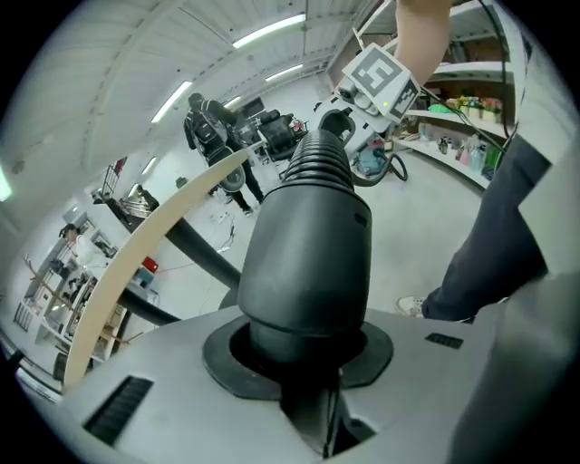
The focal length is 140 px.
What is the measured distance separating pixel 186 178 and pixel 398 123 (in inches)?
249.29

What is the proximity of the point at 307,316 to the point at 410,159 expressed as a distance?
6.969 ft

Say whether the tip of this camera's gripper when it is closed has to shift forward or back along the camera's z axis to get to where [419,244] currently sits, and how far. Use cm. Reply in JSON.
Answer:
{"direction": "forward", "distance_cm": 54.2}

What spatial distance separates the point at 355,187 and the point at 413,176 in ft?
2.087

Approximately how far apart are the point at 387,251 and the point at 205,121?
1801 millimetres

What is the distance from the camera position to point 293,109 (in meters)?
4.616

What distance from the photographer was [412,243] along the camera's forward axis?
2.222 feet

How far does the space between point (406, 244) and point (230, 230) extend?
183.0 cm

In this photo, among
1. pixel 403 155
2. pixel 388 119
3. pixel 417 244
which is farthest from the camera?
pixel 403 155

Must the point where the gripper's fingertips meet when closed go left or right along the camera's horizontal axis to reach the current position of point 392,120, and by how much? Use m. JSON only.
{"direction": "right", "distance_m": 0.126}

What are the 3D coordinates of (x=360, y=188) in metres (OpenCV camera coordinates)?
(0.663, -0.422, 1.254)

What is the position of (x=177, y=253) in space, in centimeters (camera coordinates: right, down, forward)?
(-210.0, 39.9, 202.7)

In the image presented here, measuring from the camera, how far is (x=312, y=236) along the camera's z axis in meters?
0.071

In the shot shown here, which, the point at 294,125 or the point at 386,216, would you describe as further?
the point at 294,125

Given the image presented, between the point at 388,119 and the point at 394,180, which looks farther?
the point at 394,180

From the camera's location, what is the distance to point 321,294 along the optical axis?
62 mm

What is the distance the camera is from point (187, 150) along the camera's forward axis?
3.684 meters

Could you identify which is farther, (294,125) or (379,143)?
(294,125)

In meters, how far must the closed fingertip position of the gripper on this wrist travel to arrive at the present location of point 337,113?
0.262

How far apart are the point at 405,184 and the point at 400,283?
990 mm

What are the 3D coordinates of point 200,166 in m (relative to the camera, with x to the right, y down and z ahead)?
(-3.408, -2.396, 4.205)

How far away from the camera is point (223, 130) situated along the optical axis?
107.4 cm

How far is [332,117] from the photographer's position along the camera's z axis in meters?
0.187

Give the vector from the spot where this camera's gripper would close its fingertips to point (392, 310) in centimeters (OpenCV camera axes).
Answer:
(45.9, 31.9, 39.7)

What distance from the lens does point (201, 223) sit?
250.9 cm

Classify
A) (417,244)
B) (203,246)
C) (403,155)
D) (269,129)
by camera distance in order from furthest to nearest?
(269,129)
(403,155)
(417,244)
(203,246)

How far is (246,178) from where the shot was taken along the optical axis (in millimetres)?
1481
